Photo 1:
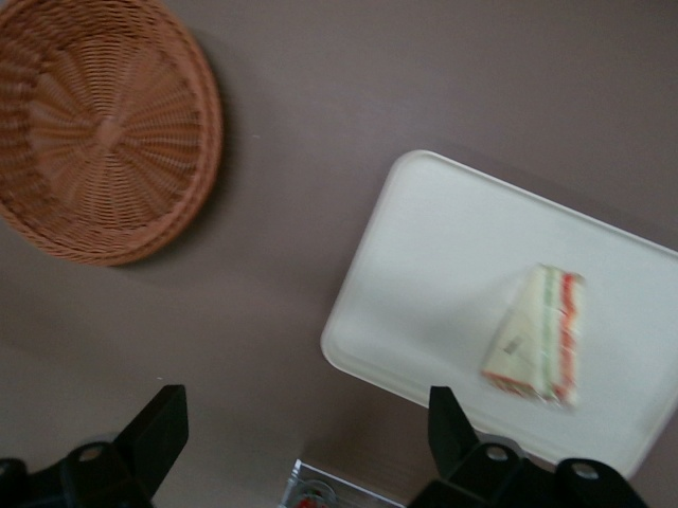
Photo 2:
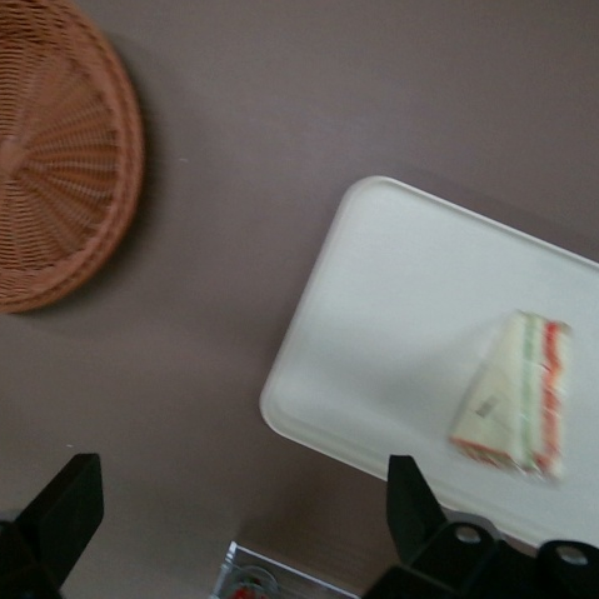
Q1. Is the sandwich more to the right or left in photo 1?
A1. right

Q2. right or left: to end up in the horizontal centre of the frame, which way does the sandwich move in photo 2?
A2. left

